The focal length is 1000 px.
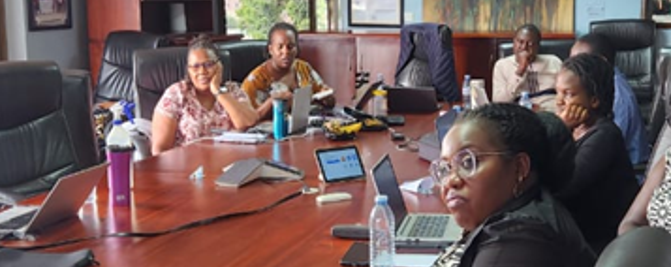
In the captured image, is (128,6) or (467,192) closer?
(467,192)

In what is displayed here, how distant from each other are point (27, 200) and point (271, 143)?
1.41 meters

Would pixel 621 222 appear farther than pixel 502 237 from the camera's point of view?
Yes

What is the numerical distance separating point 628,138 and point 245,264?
2.70 metres

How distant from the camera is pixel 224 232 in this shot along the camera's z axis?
9.27 ft

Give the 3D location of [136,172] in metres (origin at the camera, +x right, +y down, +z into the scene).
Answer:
(-0.74, 0.14, 3.80)

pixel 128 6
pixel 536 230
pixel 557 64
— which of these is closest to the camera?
pixel 536 230

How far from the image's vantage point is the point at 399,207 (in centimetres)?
292

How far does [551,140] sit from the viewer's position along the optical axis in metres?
1.89

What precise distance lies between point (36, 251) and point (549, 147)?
4.73 feet

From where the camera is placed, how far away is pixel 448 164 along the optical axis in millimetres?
1847

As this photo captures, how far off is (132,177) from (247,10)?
6.80m

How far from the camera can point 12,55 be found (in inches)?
290

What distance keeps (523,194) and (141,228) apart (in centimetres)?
140

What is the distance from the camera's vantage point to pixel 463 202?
182 centimetres

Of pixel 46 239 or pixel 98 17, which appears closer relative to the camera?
pixel 46 239

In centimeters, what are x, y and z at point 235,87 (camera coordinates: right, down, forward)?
(-49, -23, 499)

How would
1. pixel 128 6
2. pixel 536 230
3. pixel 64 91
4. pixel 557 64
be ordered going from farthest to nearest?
1. pixel 128 6
2. pixel 557 64
3. pixel 64 91
4. pixel 536 230

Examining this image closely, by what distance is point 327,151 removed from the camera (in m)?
3.61

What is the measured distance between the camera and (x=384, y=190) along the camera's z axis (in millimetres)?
2859

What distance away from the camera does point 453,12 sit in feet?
31.8

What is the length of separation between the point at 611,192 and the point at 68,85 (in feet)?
7.76

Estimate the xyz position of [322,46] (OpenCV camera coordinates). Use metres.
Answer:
(-0.10, -0.67, 7.70)
